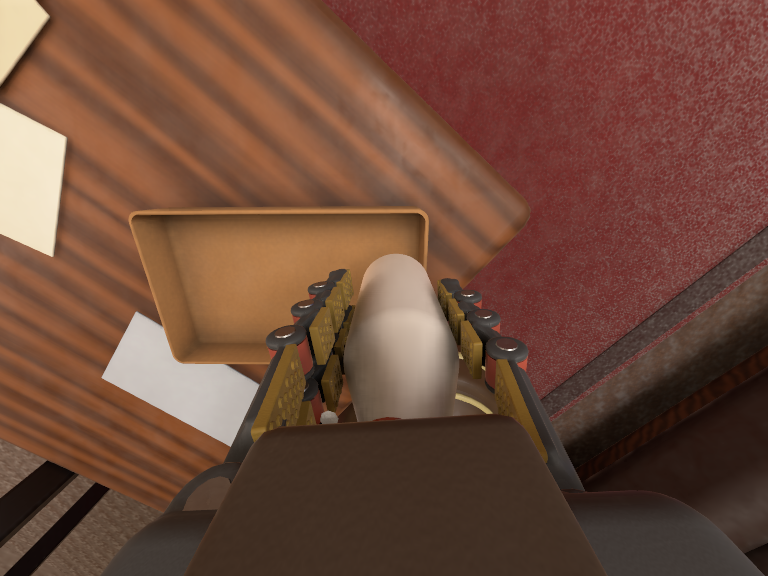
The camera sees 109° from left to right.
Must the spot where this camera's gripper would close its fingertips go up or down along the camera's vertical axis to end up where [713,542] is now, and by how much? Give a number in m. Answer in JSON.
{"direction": "down", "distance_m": 0.020}

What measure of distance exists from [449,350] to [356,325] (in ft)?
0.15

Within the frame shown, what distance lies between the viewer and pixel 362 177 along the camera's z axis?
30.2cm

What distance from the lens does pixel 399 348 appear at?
0.11 meters

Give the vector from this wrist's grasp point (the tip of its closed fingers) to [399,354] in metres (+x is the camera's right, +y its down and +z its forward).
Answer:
(-0.001, 0.014, -0.057)

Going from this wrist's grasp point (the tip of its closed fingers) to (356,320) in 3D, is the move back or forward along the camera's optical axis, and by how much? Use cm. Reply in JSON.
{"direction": "back", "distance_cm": 2.1}

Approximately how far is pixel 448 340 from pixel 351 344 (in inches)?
1.81

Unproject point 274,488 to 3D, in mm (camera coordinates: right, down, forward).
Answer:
(-10, 19, 26)

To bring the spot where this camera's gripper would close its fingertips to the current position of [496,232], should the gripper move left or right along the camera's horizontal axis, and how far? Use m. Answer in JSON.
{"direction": "right", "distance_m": 0.123}

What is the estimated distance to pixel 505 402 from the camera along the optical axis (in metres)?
0.09

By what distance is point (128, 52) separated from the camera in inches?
10.52

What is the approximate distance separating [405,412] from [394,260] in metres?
0.14

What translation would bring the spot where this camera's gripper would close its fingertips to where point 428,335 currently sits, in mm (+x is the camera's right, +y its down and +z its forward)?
(12, 9, -46)

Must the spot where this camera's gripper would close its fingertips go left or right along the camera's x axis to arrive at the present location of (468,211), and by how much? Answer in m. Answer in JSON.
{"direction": "right", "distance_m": 0.088}

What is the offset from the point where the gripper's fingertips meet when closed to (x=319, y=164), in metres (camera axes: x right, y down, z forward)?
(-0.077, -0.146, 0.130)

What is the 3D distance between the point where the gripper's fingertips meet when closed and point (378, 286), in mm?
17

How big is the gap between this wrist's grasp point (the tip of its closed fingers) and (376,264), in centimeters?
6.5

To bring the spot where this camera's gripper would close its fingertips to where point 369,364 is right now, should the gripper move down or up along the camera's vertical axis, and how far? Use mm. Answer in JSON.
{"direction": "down", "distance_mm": 19}

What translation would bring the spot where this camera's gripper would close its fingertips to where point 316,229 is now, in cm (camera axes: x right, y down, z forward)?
(-8.6, -8.0, 15.1)

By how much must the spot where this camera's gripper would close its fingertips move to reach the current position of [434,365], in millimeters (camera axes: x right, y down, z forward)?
(13, 19, -57)
